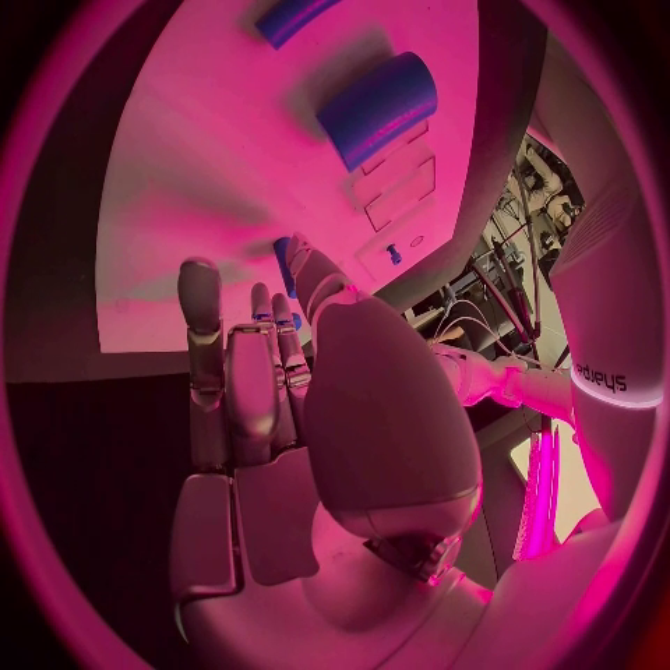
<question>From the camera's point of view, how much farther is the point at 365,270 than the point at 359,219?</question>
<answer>approximately 8.9 centimetres</answer>
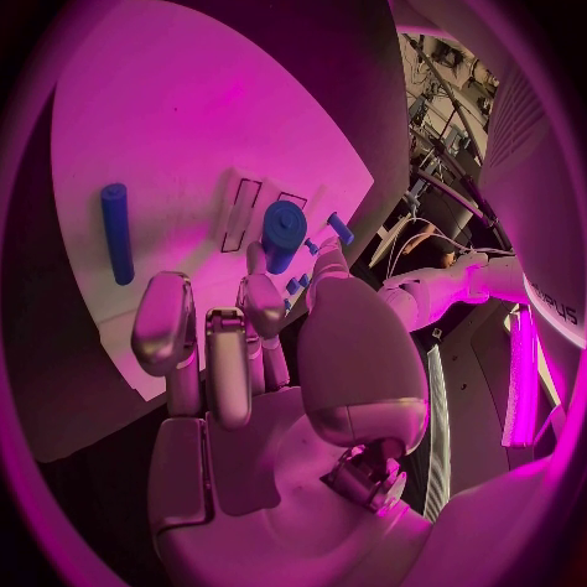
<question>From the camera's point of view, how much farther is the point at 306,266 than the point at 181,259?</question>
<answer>approximately 19.4 centimetres</answer>
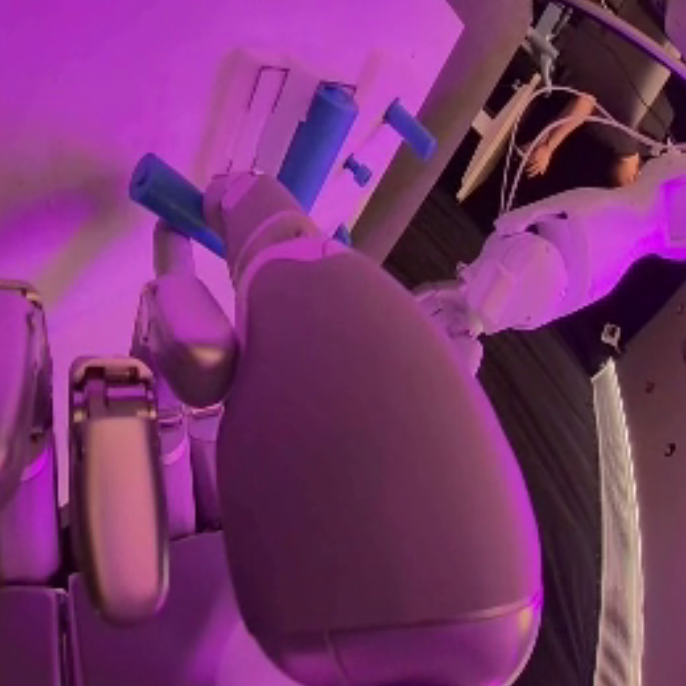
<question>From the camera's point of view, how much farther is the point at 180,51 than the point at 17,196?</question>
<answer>approximately 2.1 centimetres</answer>
